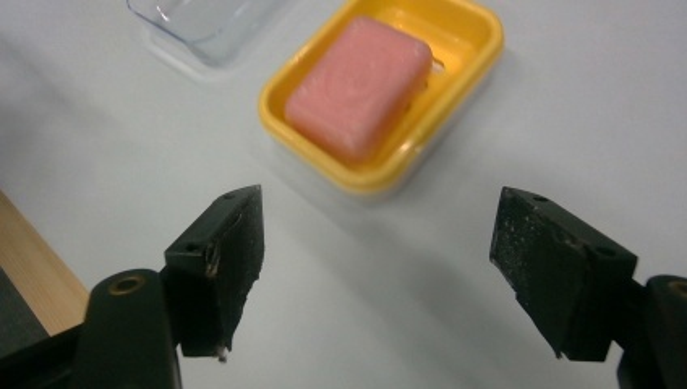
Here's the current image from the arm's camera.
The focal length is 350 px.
### Quick check: is the pink soap bar less than 1 inch wide?
No.

### In the wrist camera image, does the yellow plastic dish at column 454, row 25 need to be moved right or left to be at the pink soap bar?
Left.

### The pink soap bar is the goal: which vertical direction on screen gets the yellow plastic dish at column 454, row 25 there?
Down.

